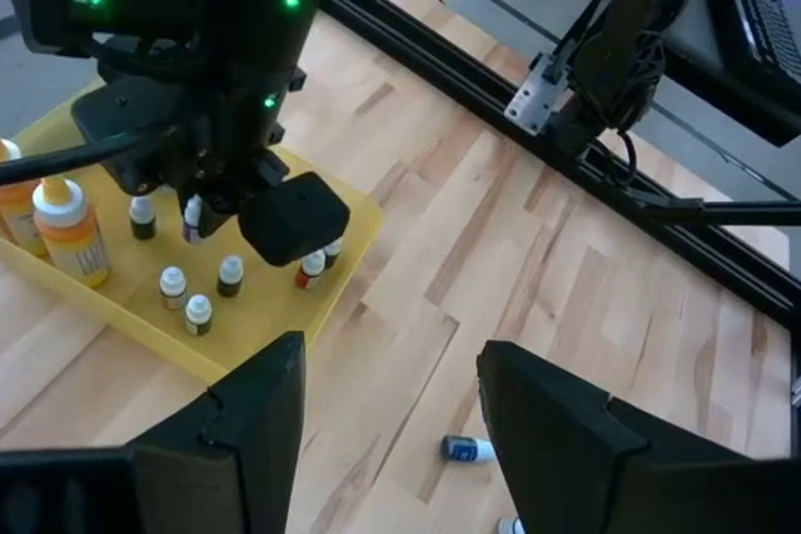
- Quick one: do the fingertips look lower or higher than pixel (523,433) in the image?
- higher
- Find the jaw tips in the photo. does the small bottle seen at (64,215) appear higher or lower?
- higher
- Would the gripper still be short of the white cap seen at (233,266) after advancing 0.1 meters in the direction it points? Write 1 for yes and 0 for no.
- 1
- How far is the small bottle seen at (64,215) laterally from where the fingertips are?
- left by 0.184 meters
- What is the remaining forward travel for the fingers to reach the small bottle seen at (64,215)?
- 0.183 meters
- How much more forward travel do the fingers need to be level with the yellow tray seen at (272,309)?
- 0.268 meters
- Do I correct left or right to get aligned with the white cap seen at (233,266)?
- left
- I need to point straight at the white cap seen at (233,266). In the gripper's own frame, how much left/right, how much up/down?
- left by 0.101 meters, down by 0.064 meters
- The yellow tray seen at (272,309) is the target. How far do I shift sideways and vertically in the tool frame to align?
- left by 0.079 meters, down by 0.110 meters
